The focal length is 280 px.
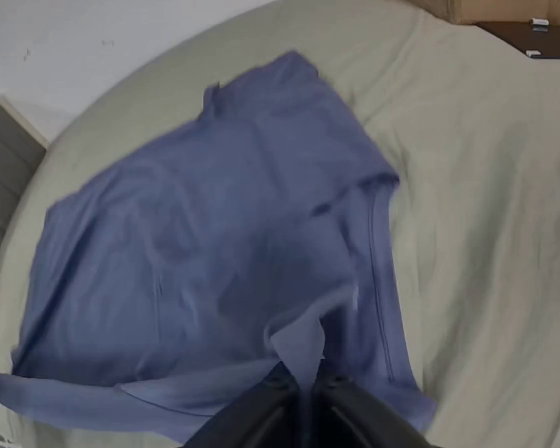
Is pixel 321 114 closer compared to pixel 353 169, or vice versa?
pixel 353 169

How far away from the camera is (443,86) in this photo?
0.28m

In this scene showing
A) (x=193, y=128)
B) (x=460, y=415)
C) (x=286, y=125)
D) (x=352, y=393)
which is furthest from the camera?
(x=193, y=128)

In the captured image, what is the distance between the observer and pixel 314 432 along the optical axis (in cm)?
7.7

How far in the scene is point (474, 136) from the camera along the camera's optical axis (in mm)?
232

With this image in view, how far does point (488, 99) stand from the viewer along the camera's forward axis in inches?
9.89

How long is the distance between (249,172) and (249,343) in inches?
6.97

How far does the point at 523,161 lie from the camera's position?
198 mm

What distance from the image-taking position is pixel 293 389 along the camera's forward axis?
81 millimetres

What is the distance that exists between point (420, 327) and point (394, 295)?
30 millimetres

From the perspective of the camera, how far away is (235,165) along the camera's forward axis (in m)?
0.31

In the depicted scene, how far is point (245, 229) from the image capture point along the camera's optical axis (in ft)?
0.82

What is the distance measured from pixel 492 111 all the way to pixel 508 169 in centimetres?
9.1

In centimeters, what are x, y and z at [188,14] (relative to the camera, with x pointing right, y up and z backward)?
(-33.6, 74.7, -80.8)

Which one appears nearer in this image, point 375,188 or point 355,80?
point 375,188

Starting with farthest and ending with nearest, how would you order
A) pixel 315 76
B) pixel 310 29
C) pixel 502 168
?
1. pixel 310 29
2. pixel 315 76
3. pixel 502 168

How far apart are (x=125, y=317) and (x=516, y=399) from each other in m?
0.34

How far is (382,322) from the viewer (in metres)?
0.18

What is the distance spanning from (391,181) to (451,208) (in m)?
0.06

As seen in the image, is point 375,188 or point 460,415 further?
point 375,188

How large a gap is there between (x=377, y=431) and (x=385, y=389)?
11.7 centimetres

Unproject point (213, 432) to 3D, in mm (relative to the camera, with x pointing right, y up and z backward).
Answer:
(-19, -54, -59)

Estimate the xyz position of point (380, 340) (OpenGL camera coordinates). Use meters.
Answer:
(0.067, -0.078, -0.173)
